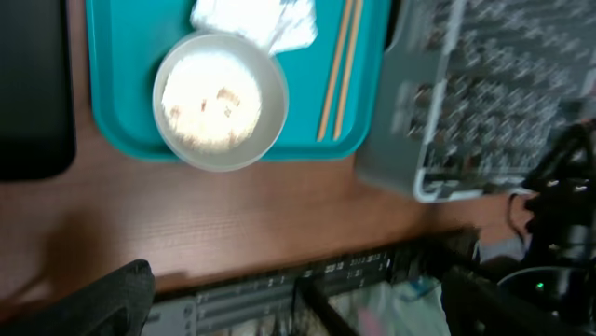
Looking down the gripper's axis, how far ahead of the tips is the rice in centimeters? Number only.
Answer:
21.7
Looking down the gripper's axis, how far ahead of the tips is the bowl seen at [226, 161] in centimeters? Number only.
Answer:
19.0
vertical offset, wrist-cam image, gripper line to the rice
Measure in centimeters. Number only. Use signs: + is up.
Answer:
+1.0
Do I correct left or right to get aligned with the rice?
Answer:
left
